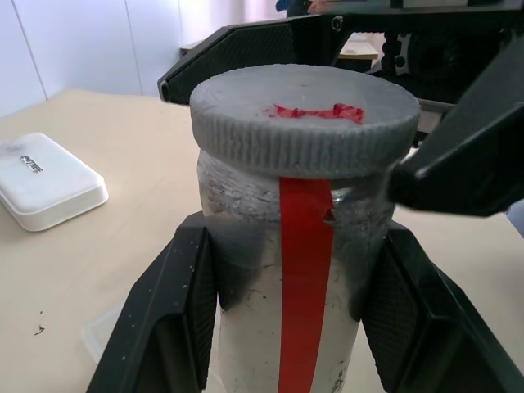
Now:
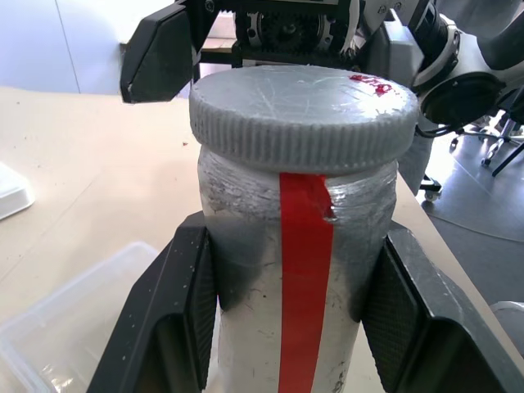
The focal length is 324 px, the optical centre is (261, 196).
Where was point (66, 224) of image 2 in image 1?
[137, 222]
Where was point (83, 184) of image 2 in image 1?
[151, 183]
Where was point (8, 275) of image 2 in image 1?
[88, 268]
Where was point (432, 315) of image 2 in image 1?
on the gripper
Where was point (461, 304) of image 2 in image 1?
on the gripper
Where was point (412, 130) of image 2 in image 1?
on the gripper
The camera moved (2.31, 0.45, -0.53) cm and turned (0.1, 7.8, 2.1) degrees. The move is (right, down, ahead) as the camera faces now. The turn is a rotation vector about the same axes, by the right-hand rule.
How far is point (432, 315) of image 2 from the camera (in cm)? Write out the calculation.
Same point in image 1: it moves with the camera, so can't triangulate
Estimated depth ≈ 5.8 cm
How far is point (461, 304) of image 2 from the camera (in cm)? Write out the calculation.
Same point in image 1: it moves with the camera, so can't triangulate
Estimated depth ≈ 6.0 cm
